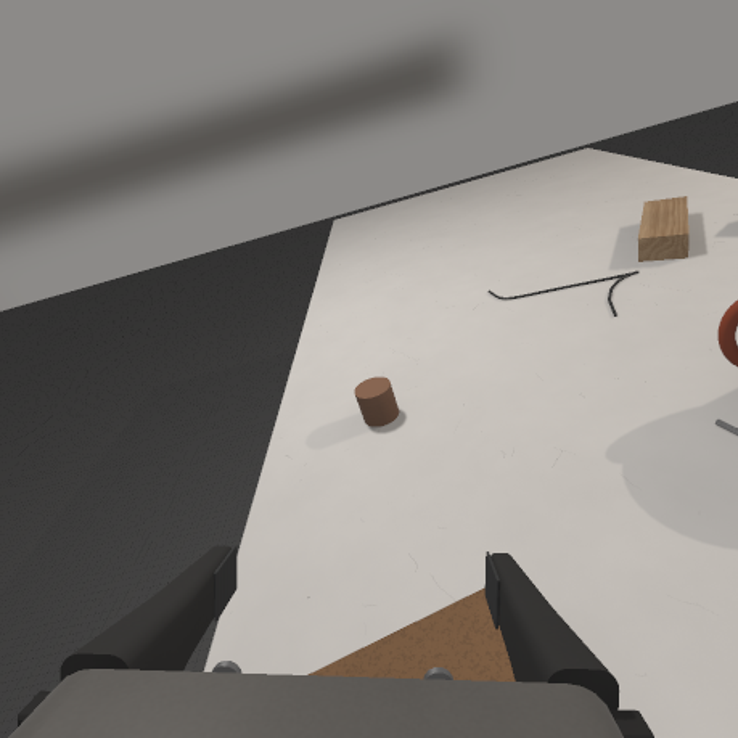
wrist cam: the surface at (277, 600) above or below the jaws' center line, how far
0.098 meters down.

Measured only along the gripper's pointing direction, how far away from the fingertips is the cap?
~0.269 meters.

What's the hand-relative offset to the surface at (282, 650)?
0.053 meters left, 0.109 meters down, 0.118 meters forward.

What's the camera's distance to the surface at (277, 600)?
~0.290 meters.

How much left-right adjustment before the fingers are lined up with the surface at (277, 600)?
0.063 meters left.

